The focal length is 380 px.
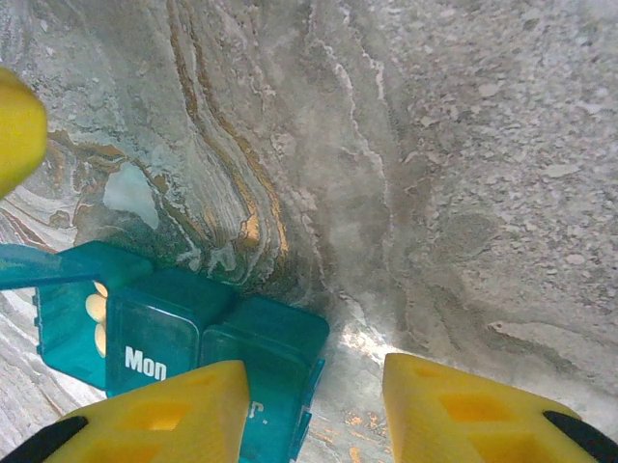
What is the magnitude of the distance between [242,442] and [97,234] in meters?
0.081

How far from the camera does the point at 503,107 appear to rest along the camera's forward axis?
0.080m

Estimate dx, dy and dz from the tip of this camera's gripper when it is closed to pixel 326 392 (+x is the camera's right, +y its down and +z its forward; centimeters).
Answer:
(0.4, 1.3, 2.1)

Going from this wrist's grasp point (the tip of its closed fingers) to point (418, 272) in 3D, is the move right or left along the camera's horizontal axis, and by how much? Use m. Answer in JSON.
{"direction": "right", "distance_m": 0.026}

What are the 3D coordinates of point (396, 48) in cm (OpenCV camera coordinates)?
(1.9, -4.1, 8.3)

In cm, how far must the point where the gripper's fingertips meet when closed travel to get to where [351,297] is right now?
2.2

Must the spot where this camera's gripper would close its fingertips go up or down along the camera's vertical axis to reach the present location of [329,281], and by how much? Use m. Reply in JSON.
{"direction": "up", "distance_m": 0.022}

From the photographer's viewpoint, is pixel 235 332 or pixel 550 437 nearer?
pixel 550 437

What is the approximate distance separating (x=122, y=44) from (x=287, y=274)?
0.258 ft

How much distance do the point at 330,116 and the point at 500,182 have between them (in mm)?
42

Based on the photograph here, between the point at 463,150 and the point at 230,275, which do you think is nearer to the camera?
the point at 463,150

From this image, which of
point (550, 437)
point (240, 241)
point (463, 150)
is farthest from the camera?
point (240, 241)

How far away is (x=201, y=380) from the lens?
7.8 cm

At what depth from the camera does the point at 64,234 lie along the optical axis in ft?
0.428

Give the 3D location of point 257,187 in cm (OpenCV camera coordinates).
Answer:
(-1.4, -1.2, 10.3)

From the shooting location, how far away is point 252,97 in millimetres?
96

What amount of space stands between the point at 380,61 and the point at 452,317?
65 millimetres

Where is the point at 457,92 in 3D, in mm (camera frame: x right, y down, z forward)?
(32, -30, 82)

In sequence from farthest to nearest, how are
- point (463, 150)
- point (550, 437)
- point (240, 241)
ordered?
1. point (240, 241)
2. point (463, 150)
3. point (550, 437)

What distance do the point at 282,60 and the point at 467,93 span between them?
0.143 ft

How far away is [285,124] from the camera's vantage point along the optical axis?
0.095 metres

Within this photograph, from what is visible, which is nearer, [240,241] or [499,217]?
[499,217]

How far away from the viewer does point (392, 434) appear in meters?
0.085

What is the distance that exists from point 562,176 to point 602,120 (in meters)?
0.013

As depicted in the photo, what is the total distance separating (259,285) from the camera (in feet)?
0.364

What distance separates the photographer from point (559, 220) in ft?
0.270

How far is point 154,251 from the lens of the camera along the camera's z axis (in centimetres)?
12.0
